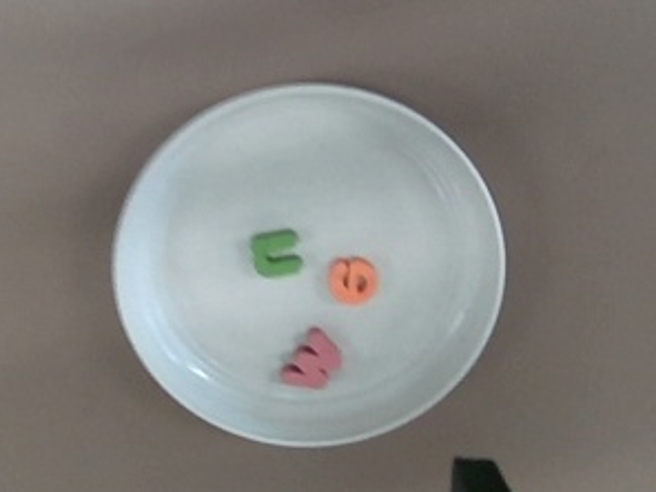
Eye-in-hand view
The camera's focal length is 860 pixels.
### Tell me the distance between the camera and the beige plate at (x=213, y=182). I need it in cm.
43.7 cm

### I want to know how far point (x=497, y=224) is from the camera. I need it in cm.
43.4 cm

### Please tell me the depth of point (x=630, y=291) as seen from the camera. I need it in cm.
48.0 cm

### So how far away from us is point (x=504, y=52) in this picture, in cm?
42.8 cm

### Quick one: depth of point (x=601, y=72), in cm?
43.5 cm

